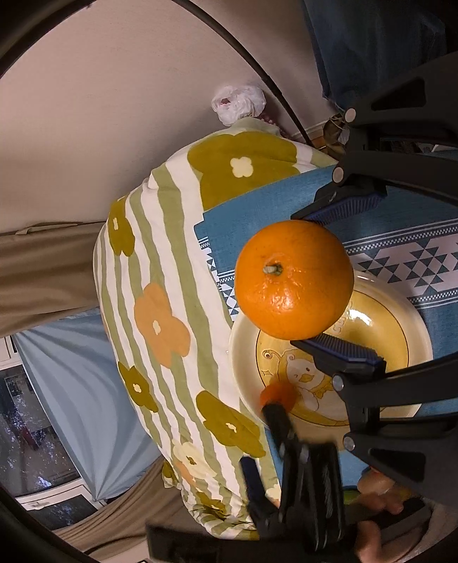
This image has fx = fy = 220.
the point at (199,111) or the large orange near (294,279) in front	The large orange near (294,279)
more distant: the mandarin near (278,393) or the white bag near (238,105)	The white bag
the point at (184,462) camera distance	77.4 cm
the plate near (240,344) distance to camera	21.6 cm
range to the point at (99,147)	51.0 cm
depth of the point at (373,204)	6.8 cm
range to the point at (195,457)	72.2 cm
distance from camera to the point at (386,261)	15.2 cm
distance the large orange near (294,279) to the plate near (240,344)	15.1 cm
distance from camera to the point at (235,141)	40.0 cm
